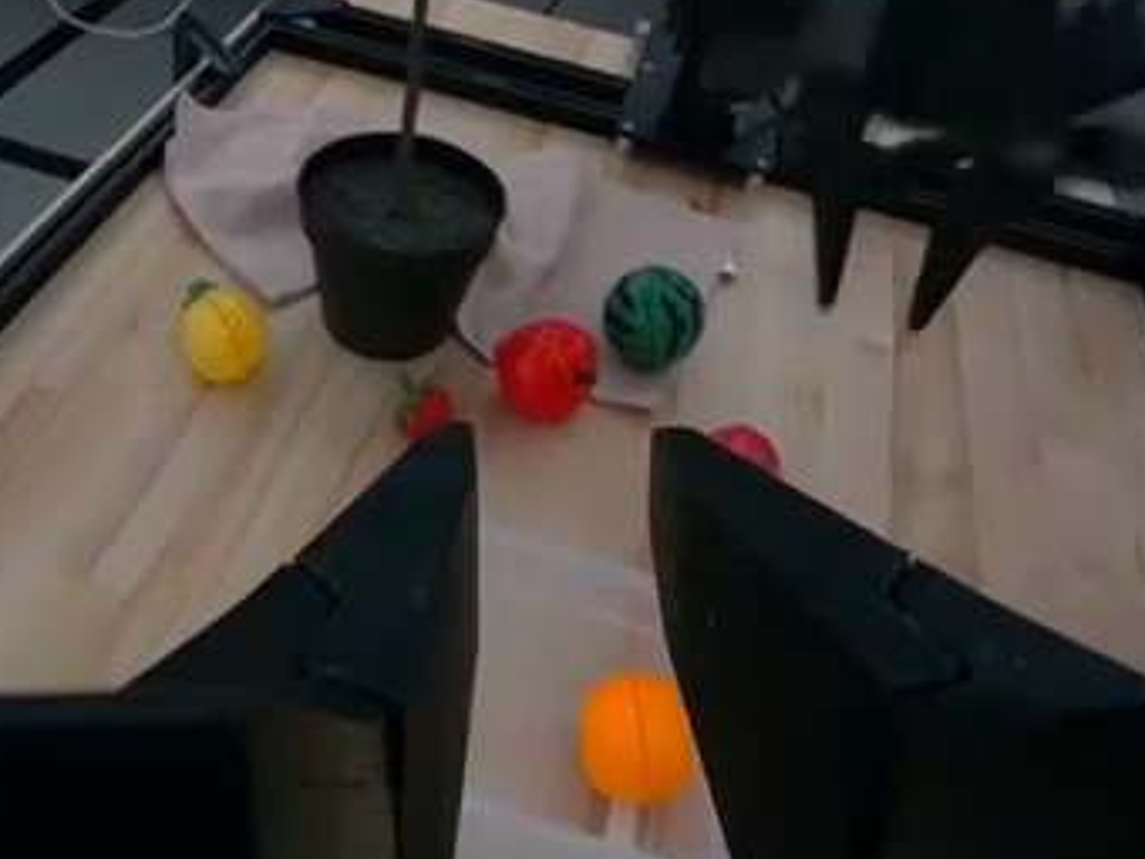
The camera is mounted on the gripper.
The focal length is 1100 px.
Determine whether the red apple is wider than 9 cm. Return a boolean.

False

